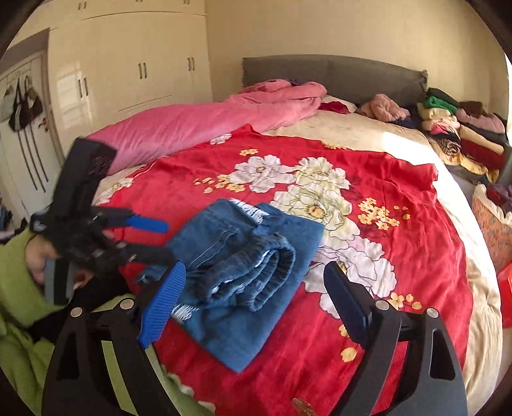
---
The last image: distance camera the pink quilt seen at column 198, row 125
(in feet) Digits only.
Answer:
2
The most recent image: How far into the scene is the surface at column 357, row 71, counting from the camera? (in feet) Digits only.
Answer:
5
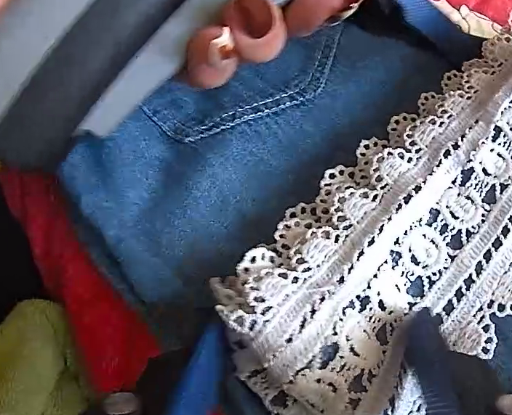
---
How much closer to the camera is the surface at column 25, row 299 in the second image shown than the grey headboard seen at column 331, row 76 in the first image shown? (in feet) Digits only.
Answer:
5
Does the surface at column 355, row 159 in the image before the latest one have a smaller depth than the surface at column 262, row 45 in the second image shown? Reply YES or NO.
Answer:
NO
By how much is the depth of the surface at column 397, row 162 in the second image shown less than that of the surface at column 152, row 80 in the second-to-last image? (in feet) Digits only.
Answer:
6
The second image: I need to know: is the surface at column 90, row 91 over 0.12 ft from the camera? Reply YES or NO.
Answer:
YES
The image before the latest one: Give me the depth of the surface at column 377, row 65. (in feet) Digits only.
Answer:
4
